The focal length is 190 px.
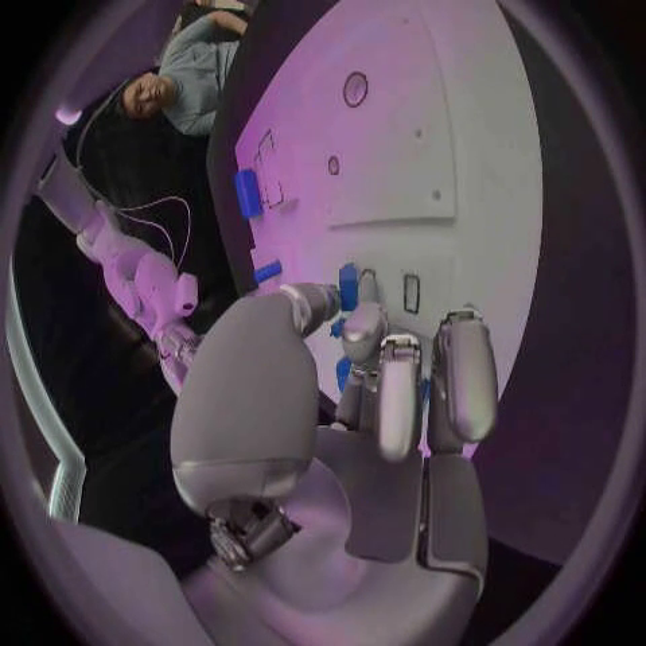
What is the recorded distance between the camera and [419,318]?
4.75 inches

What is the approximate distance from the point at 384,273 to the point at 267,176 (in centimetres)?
16.5

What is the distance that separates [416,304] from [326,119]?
0.451 feet

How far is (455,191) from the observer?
7.9 centimetres

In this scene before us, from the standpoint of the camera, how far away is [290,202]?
0.617 ft

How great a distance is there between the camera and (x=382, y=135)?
0.090m

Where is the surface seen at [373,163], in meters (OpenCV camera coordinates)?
(0.031, -0.086, 0.103)

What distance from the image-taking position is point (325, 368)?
0.275 m

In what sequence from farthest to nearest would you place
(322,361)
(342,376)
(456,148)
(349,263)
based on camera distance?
(322,361)
(342,376)
(349,263)
(456,148)

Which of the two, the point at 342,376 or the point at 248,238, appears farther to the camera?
the point at 248,238

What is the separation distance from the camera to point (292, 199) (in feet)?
0.581

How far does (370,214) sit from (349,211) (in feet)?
0.067

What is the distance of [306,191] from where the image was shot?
16.5cm

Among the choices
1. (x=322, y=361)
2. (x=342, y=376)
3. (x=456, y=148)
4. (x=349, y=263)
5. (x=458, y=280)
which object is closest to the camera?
(x=456, y=148)

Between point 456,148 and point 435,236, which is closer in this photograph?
point 456,148

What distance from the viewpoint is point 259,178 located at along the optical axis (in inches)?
8.42

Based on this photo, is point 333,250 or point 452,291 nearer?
point 452,291

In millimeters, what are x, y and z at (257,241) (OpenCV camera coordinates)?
(-119, -111, 290)

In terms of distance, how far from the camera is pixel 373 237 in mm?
130

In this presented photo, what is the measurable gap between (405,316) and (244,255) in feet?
1.221

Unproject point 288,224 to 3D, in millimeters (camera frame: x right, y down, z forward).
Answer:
(-46, -96, 207)

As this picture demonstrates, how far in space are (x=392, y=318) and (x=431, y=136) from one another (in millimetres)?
105

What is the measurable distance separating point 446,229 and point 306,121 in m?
0.140
